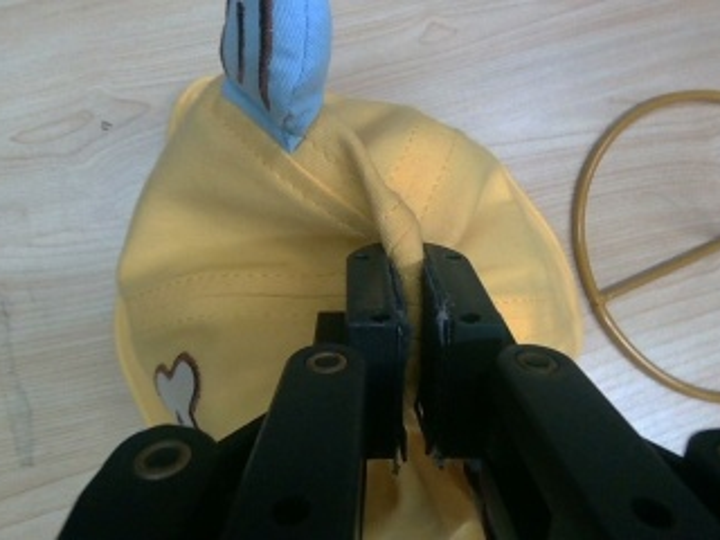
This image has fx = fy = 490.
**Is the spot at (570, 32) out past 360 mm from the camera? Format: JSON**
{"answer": false}

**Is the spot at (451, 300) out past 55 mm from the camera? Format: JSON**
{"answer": true}

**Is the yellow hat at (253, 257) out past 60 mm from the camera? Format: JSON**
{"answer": true}

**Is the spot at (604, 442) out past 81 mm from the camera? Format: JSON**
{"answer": false}

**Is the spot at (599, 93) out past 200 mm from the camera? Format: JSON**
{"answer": true}

